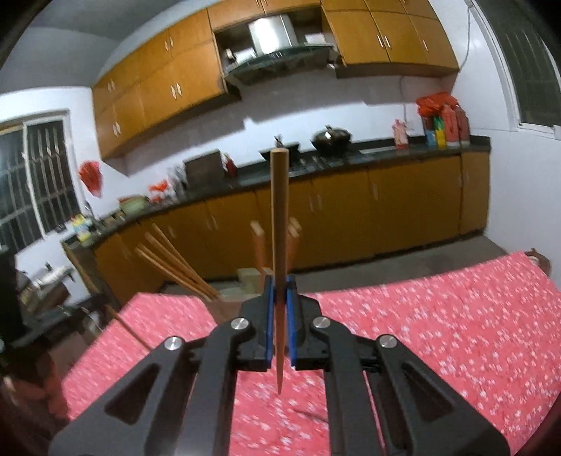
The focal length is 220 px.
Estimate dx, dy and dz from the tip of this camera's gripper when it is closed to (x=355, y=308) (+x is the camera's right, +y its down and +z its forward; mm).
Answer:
(149, 122, 259)

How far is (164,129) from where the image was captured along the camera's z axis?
1753mm

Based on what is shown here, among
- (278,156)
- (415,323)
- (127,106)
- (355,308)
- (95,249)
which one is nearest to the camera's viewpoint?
(278,156)

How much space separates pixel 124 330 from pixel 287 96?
1.922 m

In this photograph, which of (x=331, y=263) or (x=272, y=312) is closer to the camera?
(x=272, y=312)

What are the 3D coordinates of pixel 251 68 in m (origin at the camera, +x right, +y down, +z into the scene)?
(-0.204, -1.164, 1.244)

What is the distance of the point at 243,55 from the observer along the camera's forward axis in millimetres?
1480

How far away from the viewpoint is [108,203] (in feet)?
5.824

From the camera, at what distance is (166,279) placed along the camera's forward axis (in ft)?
6.141

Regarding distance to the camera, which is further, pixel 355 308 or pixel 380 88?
pixel 380 88

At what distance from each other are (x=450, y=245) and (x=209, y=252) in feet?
6.467

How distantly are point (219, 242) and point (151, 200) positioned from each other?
102.4 cm

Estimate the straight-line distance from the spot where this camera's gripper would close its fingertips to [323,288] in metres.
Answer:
1.356

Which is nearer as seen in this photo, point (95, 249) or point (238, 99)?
point (95, 249)

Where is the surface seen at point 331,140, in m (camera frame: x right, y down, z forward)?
(0.369, -0.622, 1.405)

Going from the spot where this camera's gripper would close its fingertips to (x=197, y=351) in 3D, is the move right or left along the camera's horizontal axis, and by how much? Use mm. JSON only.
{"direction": "left", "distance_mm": 32}

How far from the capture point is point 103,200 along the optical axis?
5.612 feet

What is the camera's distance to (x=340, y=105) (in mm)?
1581

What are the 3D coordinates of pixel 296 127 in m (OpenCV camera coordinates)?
(0.145, -0.874, 1.713)

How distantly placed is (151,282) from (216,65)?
1911 millimetres

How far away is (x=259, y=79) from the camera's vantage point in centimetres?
151.0

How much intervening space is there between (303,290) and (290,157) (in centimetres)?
94.7

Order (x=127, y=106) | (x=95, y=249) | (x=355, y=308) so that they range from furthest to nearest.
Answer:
(x=127, y=106) → (x=95, y=249) → (x=355, y=308)

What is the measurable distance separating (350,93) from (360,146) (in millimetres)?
494

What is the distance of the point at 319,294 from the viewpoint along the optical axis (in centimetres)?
45.6

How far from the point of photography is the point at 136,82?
4.328 feet

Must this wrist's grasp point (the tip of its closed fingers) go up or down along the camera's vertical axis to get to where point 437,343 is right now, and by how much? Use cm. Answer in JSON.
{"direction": "down", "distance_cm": 15.1}
